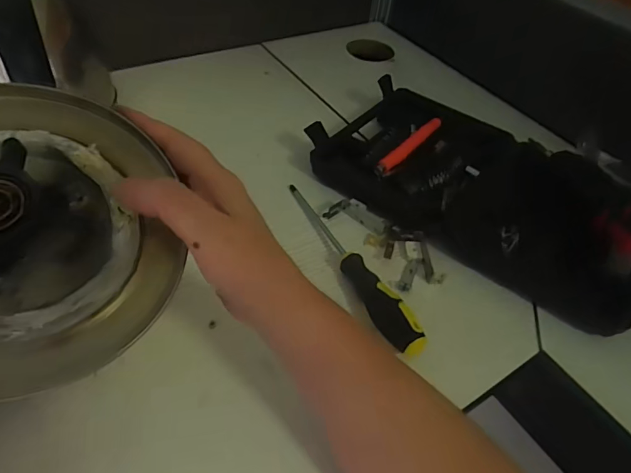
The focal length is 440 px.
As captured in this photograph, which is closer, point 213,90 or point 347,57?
point 213,90

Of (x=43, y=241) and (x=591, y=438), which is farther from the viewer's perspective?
(x=591, y=438)

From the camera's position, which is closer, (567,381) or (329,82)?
(567,381)

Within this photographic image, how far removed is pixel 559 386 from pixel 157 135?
0.374 metres

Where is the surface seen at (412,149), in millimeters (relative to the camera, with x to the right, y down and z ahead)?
(110, -99, 498)

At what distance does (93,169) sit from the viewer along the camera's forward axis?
22.9 cm

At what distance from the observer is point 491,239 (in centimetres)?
44.3

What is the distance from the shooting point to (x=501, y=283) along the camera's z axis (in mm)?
415

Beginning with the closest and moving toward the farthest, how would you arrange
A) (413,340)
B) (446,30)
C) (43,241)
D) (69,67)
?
(43,241) < (413,340) < (69,67) < (446,30)

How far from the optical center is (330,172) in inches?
18.93

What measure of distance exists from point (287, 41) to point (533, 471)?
68.8 centimetres

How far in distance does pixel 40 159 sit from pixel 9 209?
0.046 meters

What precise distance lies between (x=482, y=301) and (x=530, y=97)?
0.565 metres

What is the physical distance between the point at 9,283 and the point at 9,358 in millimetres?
34

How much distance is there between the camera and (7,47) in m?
0.368

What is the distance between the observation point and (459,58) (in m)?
0.948

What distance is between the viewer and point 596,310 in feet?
1.283

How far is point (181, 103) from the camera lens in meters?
0.580

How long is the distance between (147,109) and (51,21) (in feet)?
0.440

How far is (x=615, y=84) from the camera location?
635 mm

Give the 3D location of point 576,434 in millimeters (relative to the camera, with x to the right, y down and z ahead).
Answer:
(230, 174, 385)

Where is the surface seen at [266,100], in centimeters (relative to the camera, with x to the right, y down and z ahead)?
(-6.8, -18.9, 60.8)

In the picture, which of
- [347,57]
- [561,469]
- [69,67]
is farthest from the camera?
[347,57]
